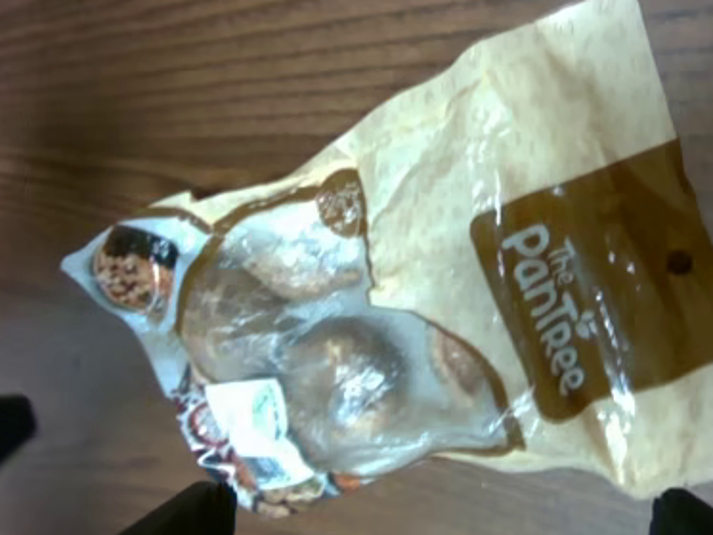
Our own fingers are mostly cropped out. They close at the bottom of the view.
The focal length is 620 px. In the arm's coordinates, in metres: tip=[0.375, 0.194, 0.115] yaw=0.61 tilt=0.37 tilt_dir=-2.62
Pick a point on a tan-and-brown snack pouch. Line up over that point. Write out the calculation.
Tan-and-brown snack pouch: at (381, 341)
Where the gripper would land: (556, 316)
Offset right in the image ≈ -0.054 m
Offset up in the image ≈ -0.020 m
Image right, in the arm's axes = (cos(yaw), sin(yaw)) = (cos(0.61), sin(0.61)) = (0.820, 0.573)
Image up, in the arm's axes = (-sin(yaw), cos(yaw)) = (-0.573, 0.820)
Move = offset right × image right + offset up × image up = -0.054 × (0.820, 0.573) + (-0.020) × (-0.573, 0.820) = (-0.033, -0.047) m
New position = tip + move = (0.375, 0.194) + (-0.033, -0.047) = (0.342, 0.147) m
Distance to move = √((-0.033)² + (-0.047)²) = 0.057 m
Lined up before the move (within 0.02 m)? 0.057 ≥ 0.02, so no
